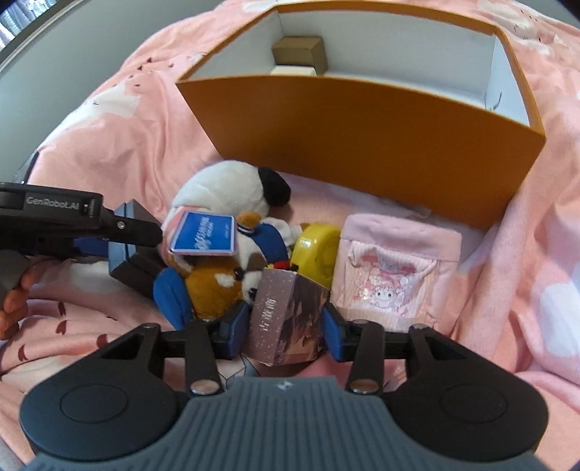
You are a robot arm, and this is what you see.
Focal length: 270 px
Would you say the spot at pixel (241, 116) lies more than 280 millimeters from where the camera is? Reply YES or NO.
NO
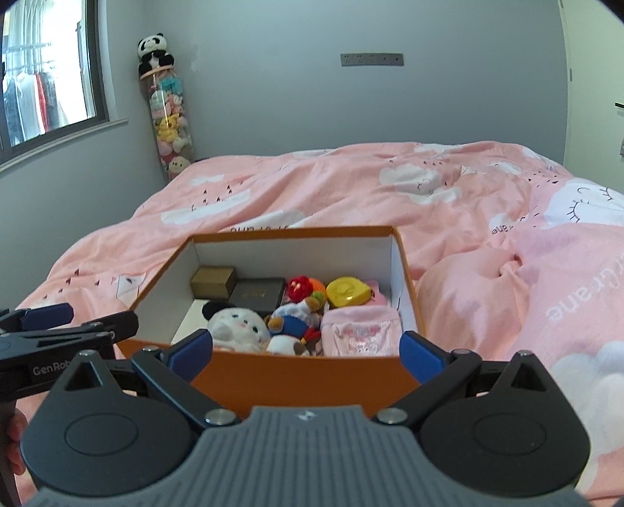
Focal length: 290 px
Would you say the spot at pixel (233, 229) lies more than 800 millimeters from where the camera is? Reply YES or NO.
NO
